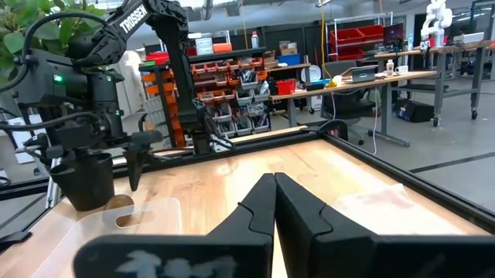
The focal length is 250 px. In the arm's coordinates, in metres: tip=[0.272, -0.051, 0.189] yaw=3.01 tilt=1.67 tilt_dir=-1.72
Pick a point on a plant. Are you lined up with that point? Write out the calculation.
Plant: at (54, 37)
Going straight down, the gripper lands: below the image
Offset right in the image ≈ -0.291 m
Offset up in the image ≈ 0.303 m
Image right, in the arm's axes = (cos(yaw), sin(yaw)) = (cos(3.01), sin(3.01)) = (-0.991, 0.131)
Image up, in the arm's axes = (-sin(yaw), cos(yaw)) = (-0.131, -0.991)
Move = offset right * image right + offset up * image up = -0.291 * (-0.991, 0.131) + 0.303 * (-0.131, -0.991) = (0.249, -0.338) m
New position = tip + move = (0.272, -0.051) + (0.249, -0.338) = (0.521, -0.389) m
Length of the move = sqrt(0.249^2 + (-0.338)^2) = 0.420 m
Lined up (within 0.02 m)? 0.420 >= 0.02, so no
